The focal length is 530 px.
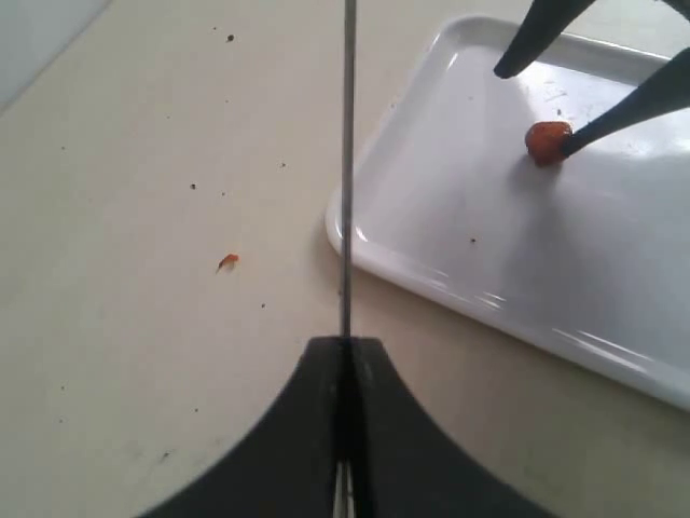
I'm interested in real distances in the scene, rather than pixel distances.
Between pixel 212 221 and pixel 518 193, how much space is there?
166 mm

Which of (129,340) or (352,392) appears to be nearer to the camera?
(352,392)

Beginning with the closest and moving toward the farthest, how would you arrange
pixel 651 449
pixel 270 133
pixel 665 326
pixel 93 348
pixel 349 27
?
pixel 651 449 → pixel 665 326 → pixel 93 348 → pixel 270 133 → pixel 349 27

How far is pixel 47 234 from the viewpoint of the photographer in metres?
0.302

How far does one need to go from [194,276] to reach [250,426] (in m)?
0.084

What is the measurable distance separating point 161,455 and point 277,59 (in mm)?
248

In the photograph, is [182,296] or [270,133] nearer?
[182,296]

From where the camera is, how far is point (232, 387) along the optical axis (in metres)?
0.247

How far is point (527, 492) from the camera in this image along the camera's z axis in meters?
0.214

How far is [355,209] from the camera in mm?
286

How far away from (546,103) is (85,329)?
0.919 feet

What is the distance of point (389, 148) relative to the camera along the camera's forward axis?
305 mm

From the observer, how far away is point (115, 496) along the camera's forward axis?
229 millimetres

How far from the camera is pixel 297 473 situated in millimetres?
67

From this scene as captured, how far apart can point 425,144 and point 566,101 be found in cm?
8.6

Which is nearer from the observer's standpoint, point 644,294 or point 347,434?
point 347,434

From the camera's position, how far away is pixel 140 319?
10.61 inches

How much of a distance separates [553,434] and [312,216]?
0.155 metres

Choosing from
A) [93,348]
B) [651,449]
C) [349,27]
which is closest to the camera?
[651,449]

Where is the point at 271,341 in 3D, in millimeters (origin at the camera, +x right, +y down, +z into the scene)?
(-35, 51, 257)

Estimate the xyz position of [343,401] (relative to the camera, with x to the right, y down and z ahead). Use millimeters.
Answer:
(0, 33, 104)

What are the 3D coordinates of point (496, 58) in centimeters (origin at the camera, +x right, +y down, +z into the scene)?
(9.6, -10.9, 33.2)

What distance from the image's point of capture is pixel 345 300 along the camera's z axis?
0.850 feet
